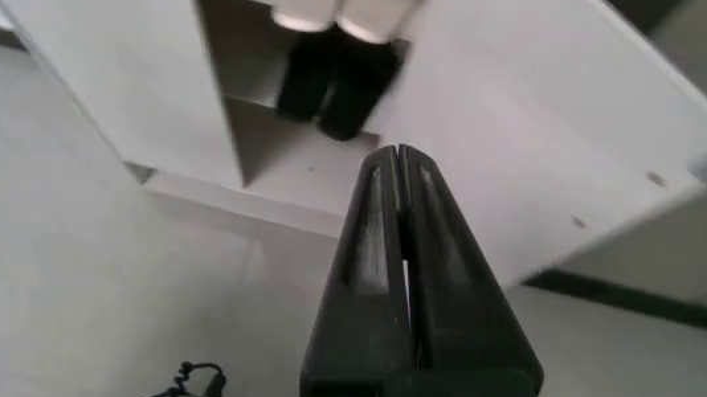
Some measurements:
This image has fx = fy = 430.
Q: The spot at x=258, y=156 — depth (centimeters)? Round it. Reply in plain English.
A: The range from the camera to the spot at x=258, y=156 is 90 cm.
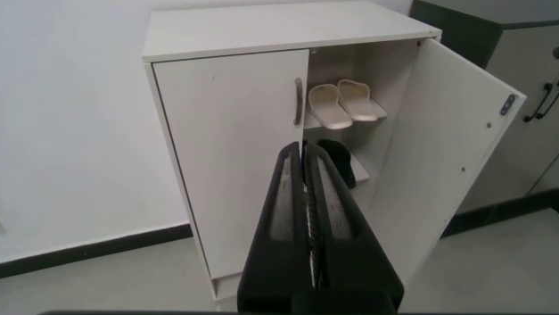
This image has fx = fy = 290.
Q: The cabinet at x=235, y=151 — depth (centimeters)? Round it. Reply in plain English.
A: The range from the camera to the cabinet at x=235, y=151 is 50 cm.
